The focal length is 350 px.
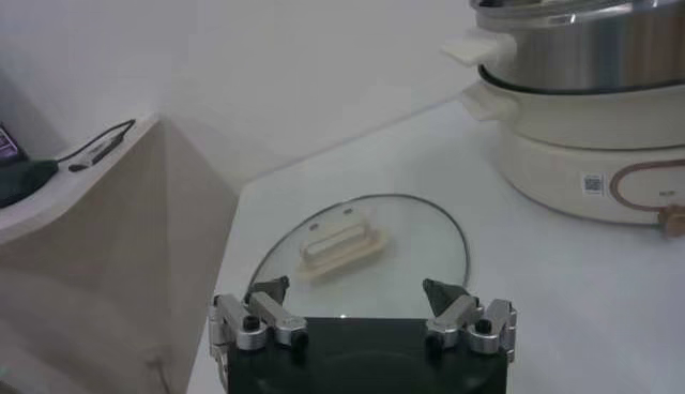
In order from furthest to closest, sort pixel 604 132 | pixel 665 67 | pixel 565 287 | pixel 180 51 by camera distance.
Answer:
pixel 180 51 → pixel 565 287 → pixel 604 132 → pixel 665 67

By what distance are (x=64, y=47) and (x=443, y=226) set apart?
685 millimetres

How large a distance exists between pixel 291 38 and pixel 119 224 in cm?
55.4

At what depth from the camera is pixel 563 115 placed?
306 millimetres

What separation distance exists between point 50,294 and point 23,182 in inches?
21.77

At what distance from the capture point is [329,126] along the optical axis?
2.346 feet

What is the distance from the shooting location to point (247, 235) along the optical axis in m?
0.58

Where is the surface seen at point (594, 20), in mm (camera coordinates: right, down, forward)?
(175, -124, 244)

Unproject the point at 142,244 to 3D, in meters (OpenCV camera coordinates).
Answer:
(-0.468, 0.107, 0.813)

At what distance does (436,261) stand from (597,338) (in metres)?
0.16

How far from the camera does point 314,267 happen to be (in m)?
0.41

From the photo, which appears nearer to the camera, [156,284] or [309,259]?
[309,259]

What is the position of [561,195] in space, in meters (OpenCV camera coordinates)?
(0.224, -0.003, 0.361)

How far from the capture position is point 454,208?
0.46m

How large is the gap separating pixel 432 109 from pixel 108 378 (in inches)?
46.59

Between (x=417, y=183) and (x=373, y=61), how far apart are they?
0.892 ft

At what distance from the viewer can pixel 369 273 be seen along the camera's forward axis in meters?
0.41

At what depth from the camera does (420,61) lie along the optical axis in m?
0.66

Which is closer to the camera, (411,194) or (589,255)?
(589,255)

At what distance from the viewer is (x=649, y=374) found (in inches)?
9.92

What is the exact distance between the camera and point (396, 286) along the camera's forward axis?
1.271 ft

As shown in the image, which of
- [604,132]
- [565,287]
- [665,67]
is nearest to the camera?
[665,67]
